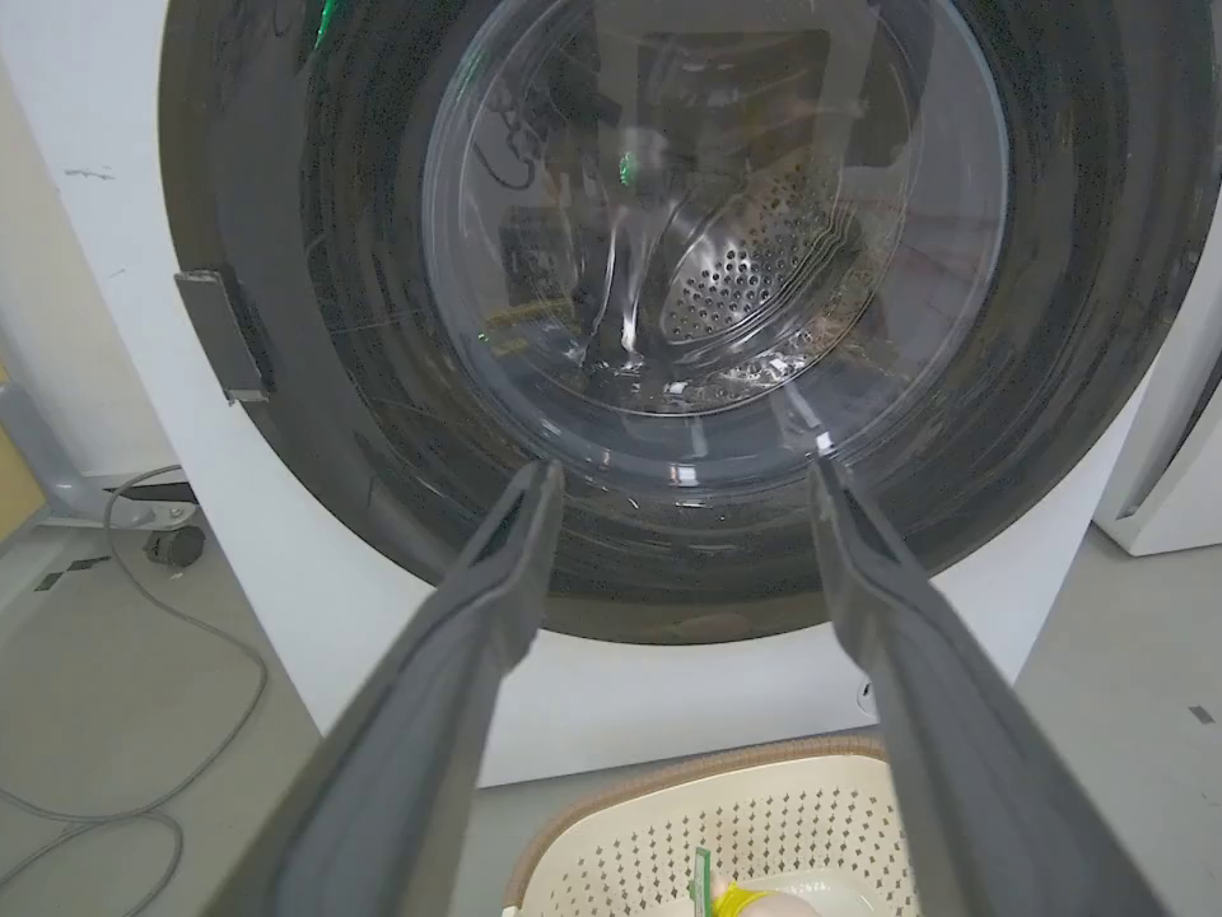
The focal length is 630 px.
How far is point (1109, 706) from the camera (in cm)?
63.8
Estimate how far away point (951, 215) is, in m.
0.351
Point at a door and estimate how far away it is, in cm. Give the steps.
Location: (1071, 320)
Opposite edges: (238, 322), (1171, 322)
Apparent span = 1171 - 238 = 933 px
Physical span ≈ 45.7 cm
Depth = focal length · physical span / apparent span = 630 · 45.7 / 933 = 30.9 cm
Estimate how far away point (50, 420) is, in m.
0.817
